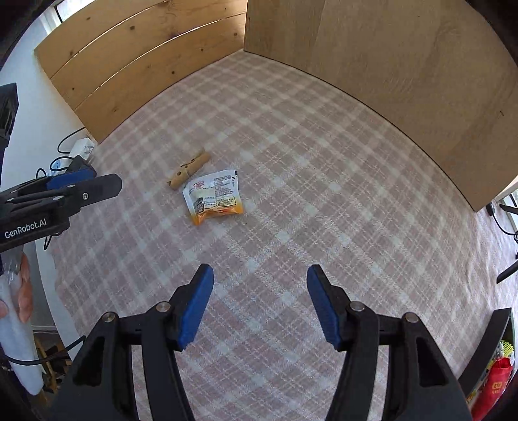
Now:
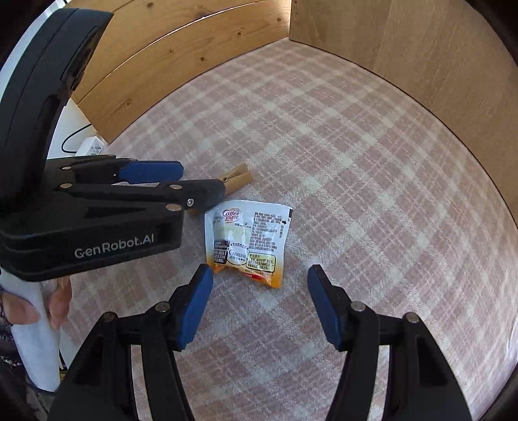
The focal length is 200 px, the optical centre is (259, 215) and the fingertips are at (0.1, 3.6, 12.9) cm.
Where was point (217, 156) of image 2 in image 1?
[186, 145]
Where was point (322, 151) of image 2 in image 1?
[256, 135]
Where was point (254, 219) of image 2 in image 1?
[214, 182]
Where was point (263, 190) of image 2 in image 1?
[216, 163]
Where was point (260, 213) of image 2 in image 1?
[217, 178]
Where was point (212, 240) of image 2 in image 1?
[192, 203]
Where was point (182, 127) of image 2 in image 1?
[160, 127]
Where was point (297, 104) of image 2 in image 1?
[242, 104]
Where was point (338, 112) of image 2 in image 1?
[271, 107]
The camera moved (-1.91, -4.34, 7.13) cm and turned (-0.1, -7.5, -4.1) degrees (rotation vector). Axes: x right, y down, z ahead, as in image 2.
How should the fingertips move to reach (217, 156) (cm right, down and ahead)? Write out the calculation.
Same point in image 1: (186, 145)
Lens distortion: too large to triangulate
Depth ≈ 17.1 cm
Right of the camera ≈ -3.7 cm
Down from the camera ≈ -5.3 cm
Offset = (right, down, depth) - fingertips = (-3.7, -5.3, 17.1) - (0.1, 3.6, 12.9) = (-3.8, -8.9, 4.2) cm
Between the fingers? no
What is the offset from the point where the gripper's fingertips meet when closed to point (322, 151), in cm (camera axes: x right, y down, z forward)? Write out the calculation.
Same point in image 1: (256, 135)
Lens distortion: too large to triangulate
Depth ≈ 15.5 cm
Right of the camera ≈ 5.3 cm
Down from the camera ≈ -5.4 cm
Offset = (right, down, depth) - fingertips = (5.3, -5.4, 15.5) - (0.1, 3.6, 12.9) = (5.2, -9.0, 2.6) cm
Between the fingers? no
